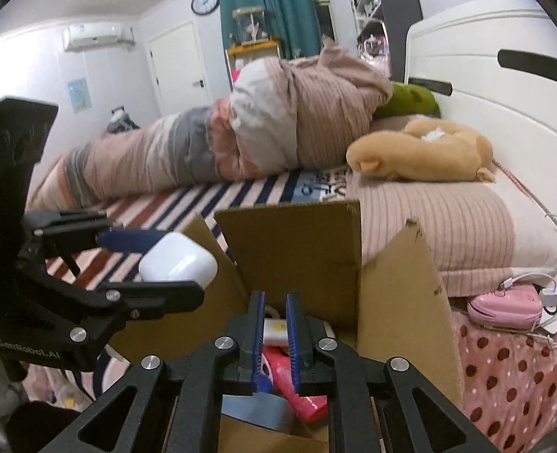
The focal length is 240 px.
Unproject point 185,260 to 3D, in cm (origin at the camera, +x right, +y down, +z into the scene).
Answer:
(-5.4, 1.9, 12.8)

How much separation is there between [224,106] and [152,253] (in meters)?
0.63

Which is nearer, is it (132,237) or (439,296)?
(439,296)

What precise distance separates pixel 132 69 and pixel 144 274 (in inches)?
144.99

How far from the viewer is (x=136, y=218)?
0.63 m

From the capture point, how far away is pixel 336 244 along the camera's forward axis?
0.20 meters

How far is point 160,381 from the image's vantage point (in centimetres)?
5.7

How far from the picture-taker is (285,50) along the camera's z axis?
7.311ft

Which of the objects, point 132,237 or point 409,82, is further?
point 409,82

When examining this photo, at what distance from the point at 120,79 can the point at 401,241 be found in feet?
11.62

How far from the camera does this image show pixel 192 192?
2.328 ft

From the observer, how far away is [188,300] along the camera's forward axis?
0.11 m

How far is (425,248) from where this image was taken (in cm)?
13.3

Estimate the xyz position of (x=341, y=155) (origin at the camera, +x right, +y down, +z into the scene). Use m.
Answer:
(0.182, -0.207, 0.649)

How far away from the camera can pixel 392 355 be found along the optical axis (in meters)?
0.11

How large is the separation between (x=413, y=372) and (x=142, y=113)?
364.2cm

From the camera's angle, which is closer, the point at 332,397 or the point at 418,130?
the point at 332,397

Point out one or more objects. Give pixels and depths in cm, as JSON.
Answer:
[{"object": "red packet", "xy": [311, 408], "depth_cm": 16.7}]
